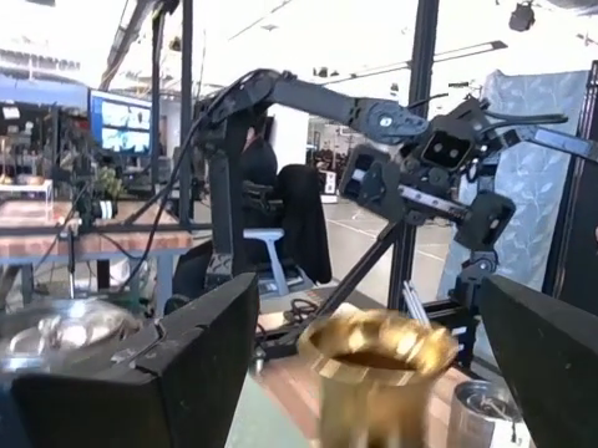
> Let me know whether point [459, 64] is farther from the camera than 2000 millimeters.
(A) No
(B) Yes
(B)
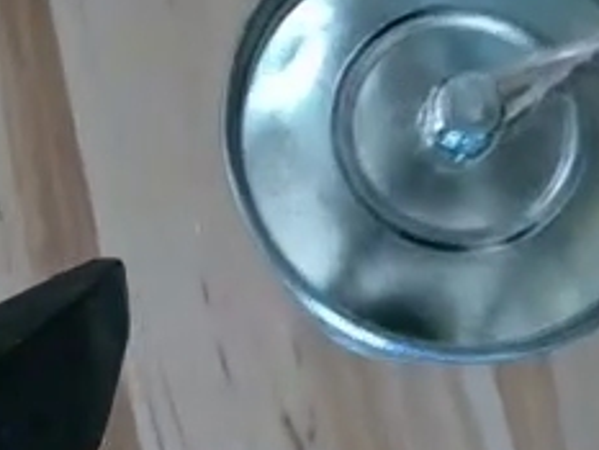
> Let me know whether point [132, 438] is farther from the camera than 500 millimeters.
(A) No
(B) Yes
(A)
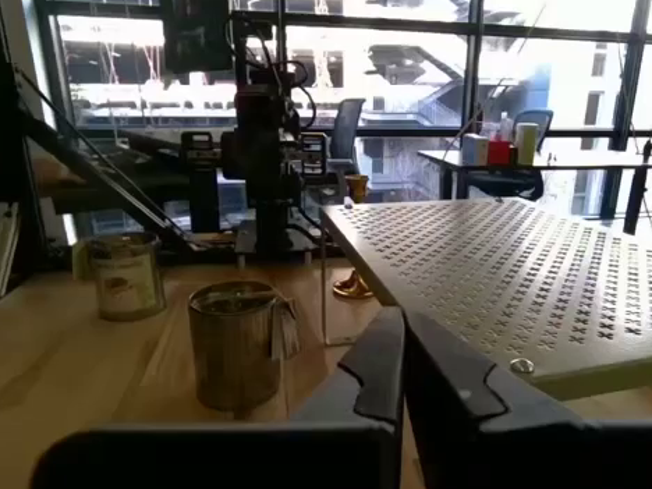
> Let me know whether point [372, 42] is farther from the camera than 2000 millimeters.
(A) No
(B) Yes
(B)
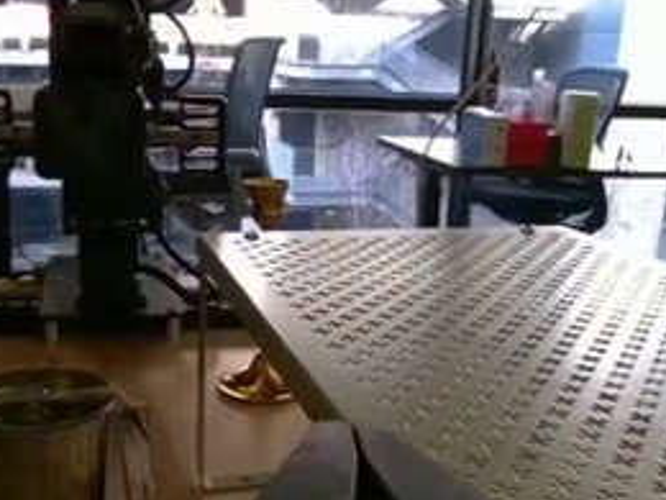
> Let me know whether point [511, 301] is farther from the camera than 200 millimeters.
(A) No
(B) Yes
(B)
